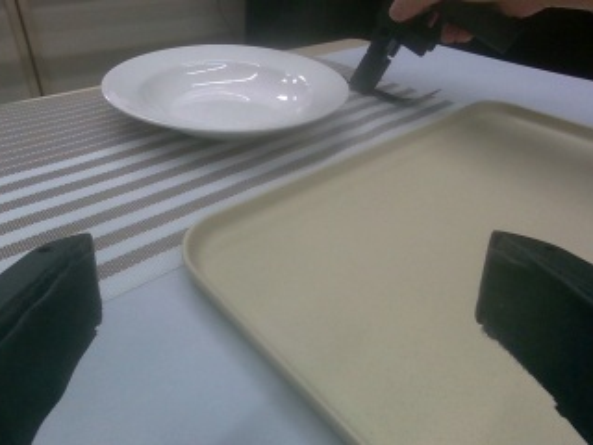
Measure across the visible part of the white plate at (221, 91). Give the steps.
Real span ≈ 20.4 cm
Edge pixels: (102, 91), (347, 91)
Span in the image = 347 - 102 = 245 px
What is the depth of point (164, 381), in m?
0.17
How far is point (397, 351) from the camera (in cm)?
17.8
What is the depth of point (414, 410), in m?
0.16
